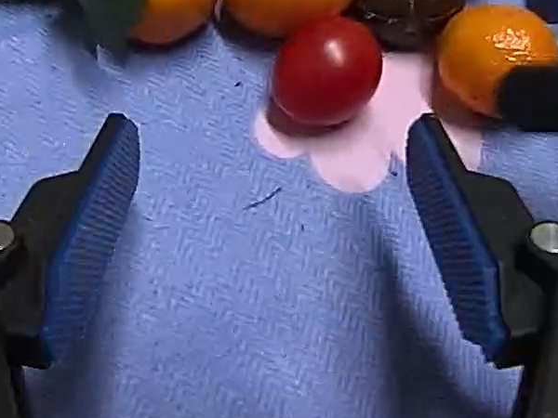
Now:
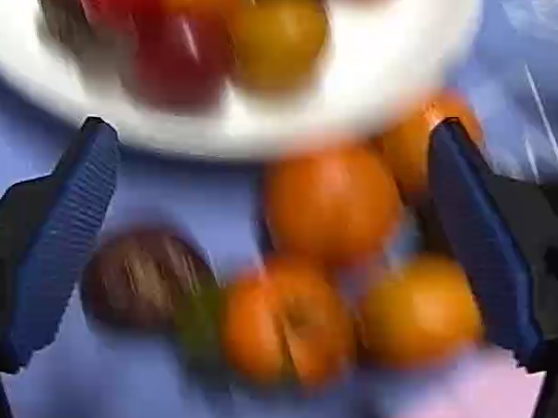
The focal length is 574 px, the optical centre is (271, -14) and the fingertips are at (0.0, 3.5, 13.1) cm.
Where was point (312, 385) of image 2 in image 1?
[168, 11]
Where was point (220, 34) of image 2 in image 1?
out of view
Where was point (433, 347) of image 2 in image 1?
out of view
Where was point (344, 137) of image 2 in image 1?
out of view
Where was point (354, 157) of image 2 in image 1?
out of view
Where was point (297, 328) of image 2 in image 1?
out of view
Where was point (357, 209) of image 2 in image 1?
out of view
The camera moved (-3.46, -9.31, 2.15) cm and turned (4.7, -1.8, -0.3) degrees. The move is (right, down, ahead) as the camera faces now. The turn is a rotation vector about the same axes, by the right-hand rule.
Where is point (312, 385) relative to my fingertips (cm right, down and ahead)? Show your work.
In image 1: (168, 11)
Lens distortion: too large to triangulate
Depth by eye ≈ 13.2 cm
Right of the camera ≈ 1.1 cm
Down from the camera ≈ 11.2 cm
Offset = (right, down, depth) − fingertips = (1.1, 11.2, 13.2) − (0.0, 3.5, 13.1) = (1.1, 7.7, 0.1) cm
If I closed now, would that point be between the fingertips? no
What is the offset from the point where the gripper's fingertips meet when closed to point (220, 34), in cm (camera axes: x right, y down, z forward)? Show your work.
In image 1: out of view, so can't triangulate
Depth by eye ≈ 20.3 cm
Right of the camera = (x − centre x) × depth / focal length = (220 − 271) × 20.3 / 574 = -1.8 cm
Down from the camera = (y − centre y) × depth / focal length = (34 − (-14)) × 20.3 / 574 = 1.7 cm
Offset = (right, down, depth) − fingertips = (-1.8, 1.7, 20.3) − (0.0, 3.5, 13.1) = (-1.8, -1.8, 7.2) cm
If I closed now, would that point be between the fingertips? no
